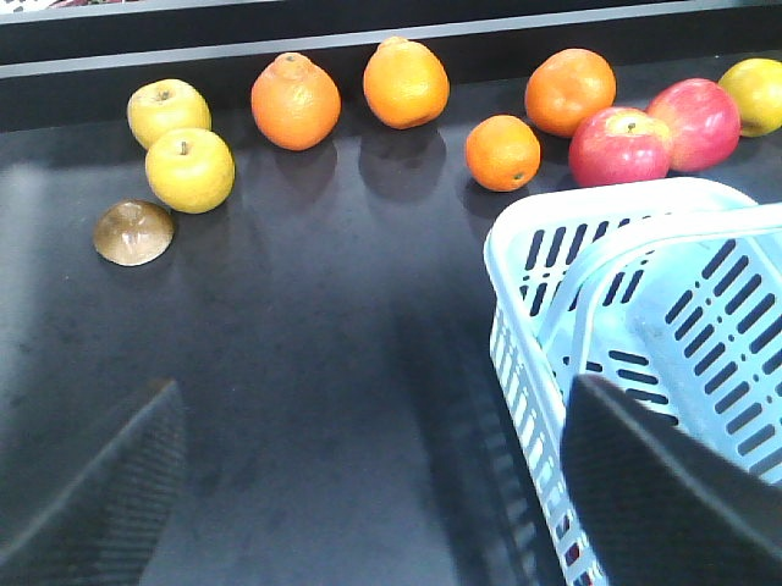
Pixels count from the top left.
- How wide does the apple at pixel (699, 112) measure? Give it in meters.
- 0.068 meters
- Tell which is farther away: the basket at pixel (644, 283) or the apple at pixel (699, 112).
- the apple
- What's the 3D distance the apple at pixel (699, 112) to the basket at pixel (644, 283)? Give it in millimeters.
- 203 millimeters
